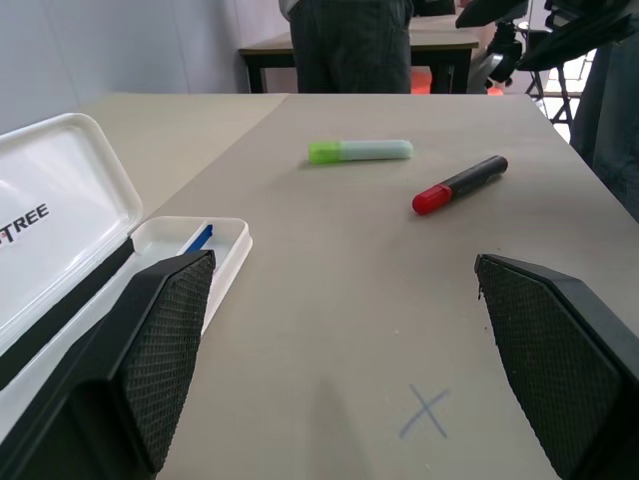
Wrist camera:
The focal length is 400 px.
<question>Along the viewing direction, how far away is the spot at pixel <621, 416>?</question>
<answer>57 millimeters</answer>
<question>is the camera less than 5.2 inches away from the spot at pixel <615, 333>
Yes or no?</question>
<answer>yes</answer>
